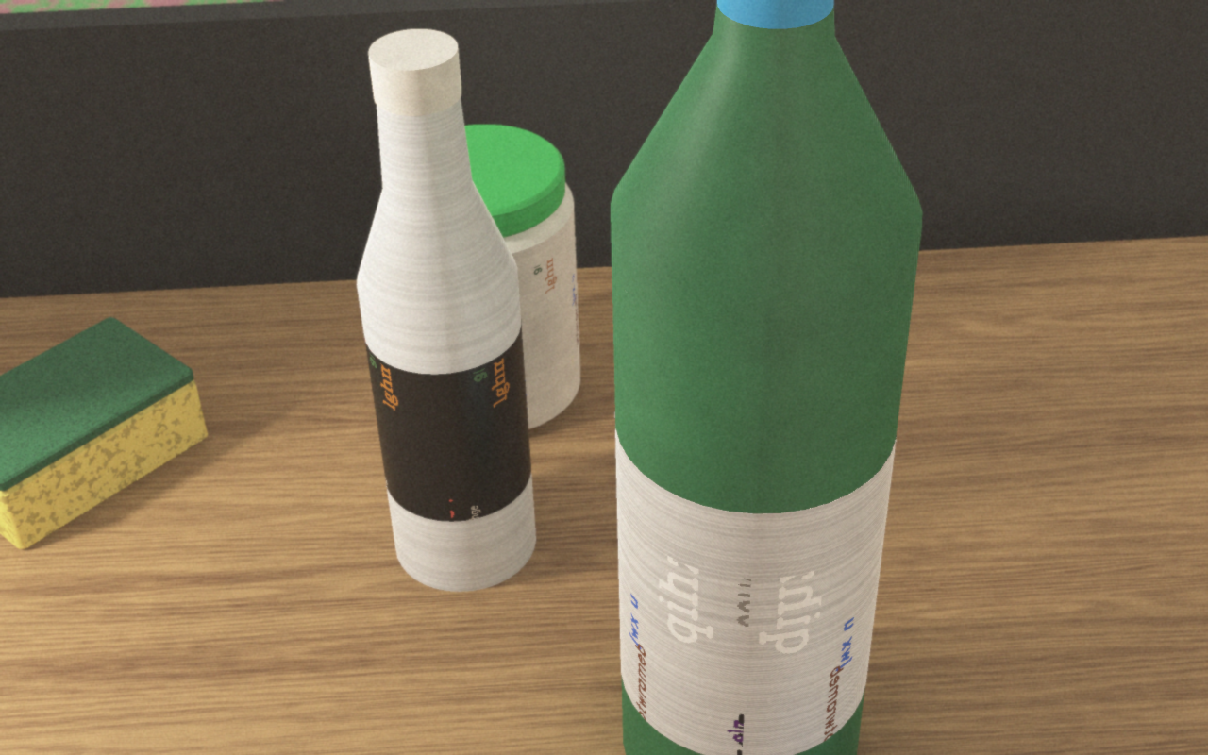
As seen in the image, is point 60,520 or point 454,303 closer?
point 454,303

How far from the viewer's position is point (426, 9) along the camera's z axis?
2.610 feet

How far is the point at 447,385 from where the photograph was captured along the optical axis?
0.585 metres

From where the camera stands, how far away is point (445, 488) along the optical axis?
61.7 centimetres

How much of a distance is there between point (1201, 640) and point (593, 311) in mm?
331

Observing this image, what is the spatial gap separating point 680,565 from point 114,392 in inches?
12.70

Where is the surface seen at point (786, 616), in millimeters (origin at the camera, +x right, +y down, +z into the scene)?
(57, 74, 491)

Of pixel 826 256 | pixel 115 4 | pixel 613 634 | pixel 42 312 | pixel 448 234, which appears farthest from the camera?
pixel 115 4

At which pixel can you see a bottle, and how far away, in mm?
(443,333), 570 mm

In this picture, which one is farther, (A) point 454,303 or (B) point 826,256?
(A) point 454,303

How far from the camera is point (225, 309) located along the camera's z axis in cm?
81.2

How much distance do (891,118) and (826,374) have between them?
1.471 feet

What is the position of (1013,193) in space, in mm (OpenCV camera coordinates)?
(229, -103, 884)

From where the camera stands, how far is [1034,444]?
0.716 metres

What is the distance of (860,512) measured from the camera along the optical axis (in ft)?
1.567

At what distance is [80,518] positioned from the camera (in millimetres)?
692

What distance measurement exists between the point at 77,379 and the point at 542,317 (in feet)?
0.687

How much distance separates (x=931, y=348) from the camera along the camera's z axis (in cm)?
77.3
